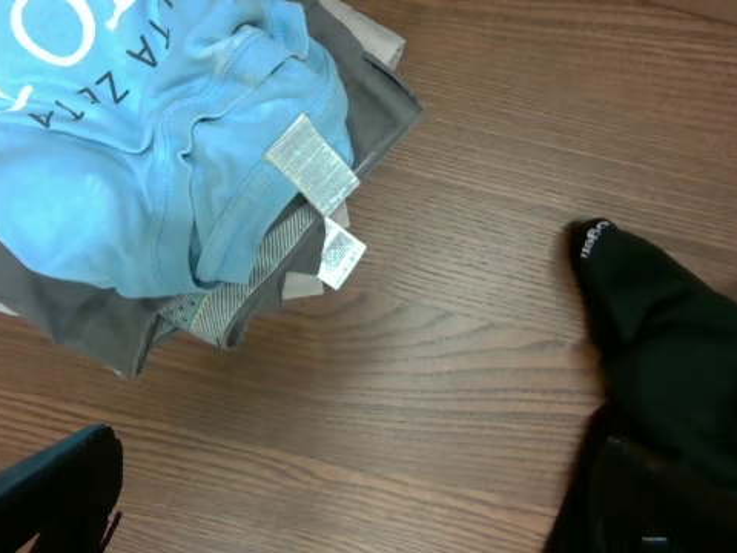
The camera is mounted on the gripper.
Measured from the camera, the closer of the spot at 532,492 and the spot at 310,125 is the spot at 310,125.
Measured from the camera, the closer of the spot at 132,208 and the spot at 464,492 is the spot at 132,208.
The spot at 310,125 lies at a distance from the spot at 16,194 of about 14.5 cm.
The depth at the spot at 16,194 is 23.5 cm.
The spot at 89,205 has a depth from the camera of 23.7 cm.
The distance from the spot at 132,208 to the spot at 77,129 is 5.2 cm.
The distance from the camera to the spot at 77,129 is 24.6 cm.
The actual distance between the spot at 89,205 and the spot at 464,492 is close to 30.1 cm.
